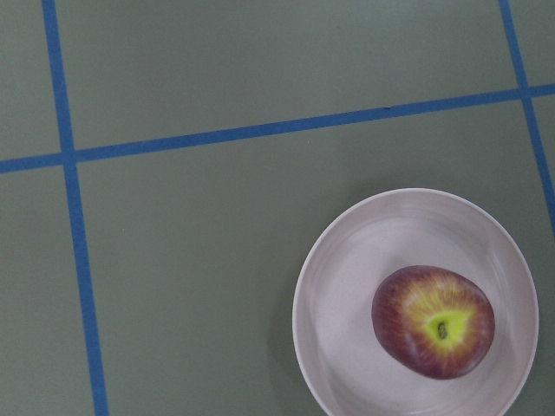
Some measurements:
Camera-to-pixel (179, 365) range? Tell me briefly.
It's about 31.5 centimetres away.
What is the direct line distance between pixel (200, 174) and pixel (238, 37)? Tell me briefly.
~12.2 centimetres
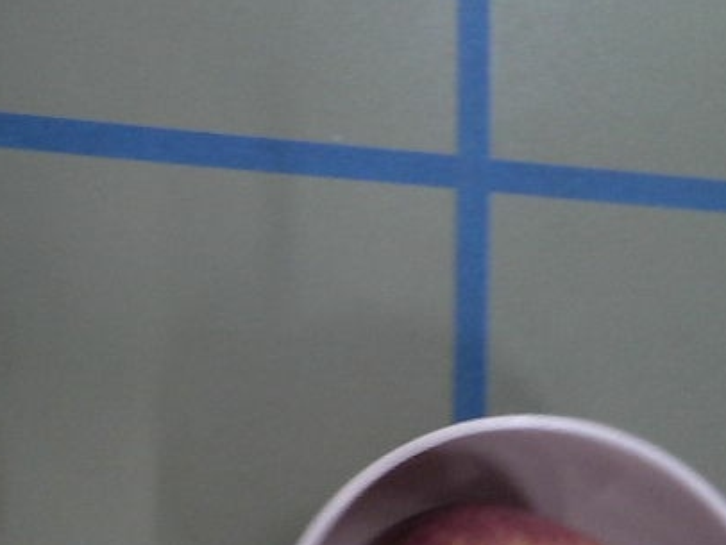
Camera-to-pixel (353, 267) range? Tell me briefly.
It's about 25.6 centimetres away.
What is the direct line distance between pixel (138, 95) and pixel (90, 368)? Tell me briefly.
~8.6 centimetres
